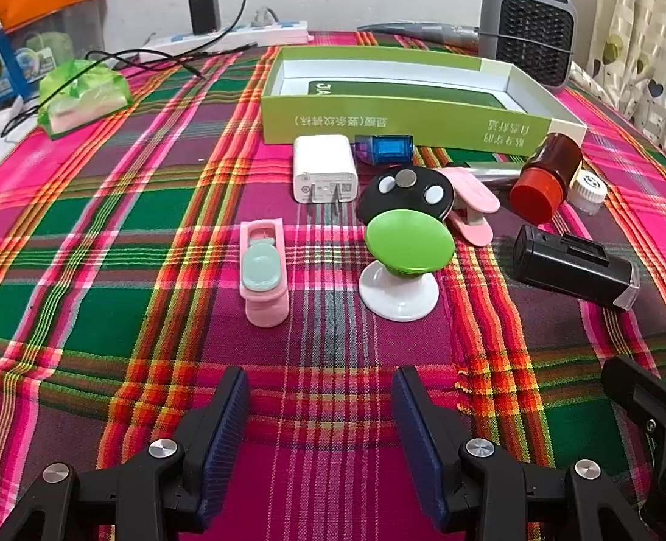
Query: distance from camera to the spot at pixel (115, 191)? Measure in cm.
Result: Looks like 20.7 cm.
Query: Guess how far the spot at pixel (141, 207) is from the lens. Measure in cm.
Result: 19.4 cm, roughly.
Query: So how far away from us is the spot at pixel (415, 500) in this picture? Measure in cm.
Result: It's about 9.7 cm away.
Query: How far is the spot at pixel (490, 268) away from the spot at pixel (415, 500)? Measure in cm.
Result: ~10.9 cm
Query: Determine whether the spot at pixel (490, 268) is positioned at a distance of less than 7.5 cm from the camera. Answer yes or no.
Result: No.
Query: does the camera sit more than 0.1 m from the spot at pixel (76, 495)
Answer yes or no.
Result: No.
